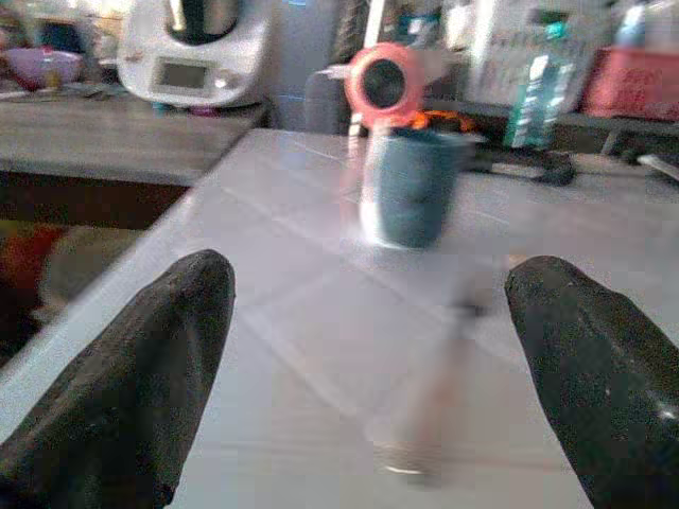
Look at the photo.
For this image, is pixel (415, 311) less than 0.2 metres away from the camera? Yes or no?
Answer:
No
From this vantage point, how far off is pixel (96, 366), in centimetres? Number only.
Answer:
6.0
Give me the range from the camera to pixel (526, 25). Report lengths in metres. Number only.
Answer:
0.662
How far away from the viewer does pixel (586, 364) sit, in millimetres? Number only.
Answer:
72
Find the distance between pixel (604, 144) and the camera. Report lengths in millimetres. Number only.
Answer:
746
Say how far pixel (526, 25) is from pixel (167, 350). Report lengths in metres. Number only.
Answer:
0.763
